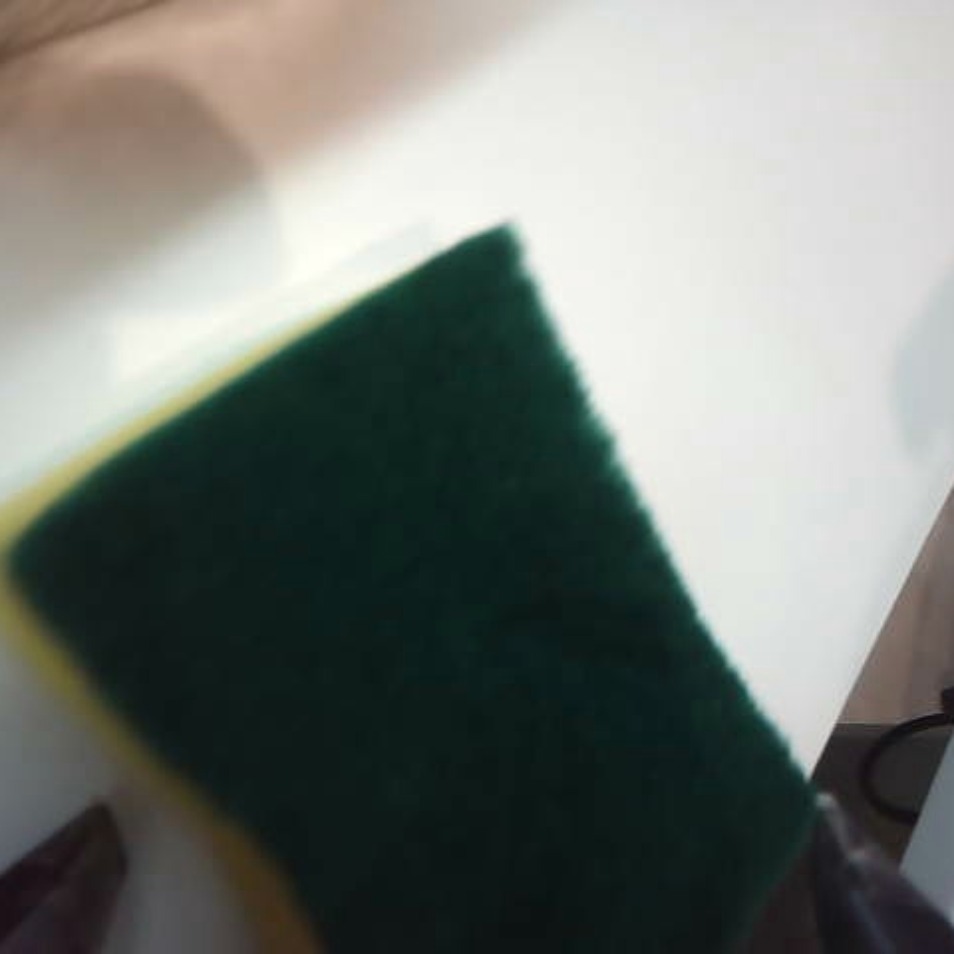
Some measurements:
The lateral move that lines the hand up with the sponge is 11 millimetres to the left.
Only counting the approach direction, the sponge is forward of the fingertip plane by 17 millimetres.
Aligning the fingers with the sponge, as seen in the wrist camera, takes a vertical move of 19 millimetres up.
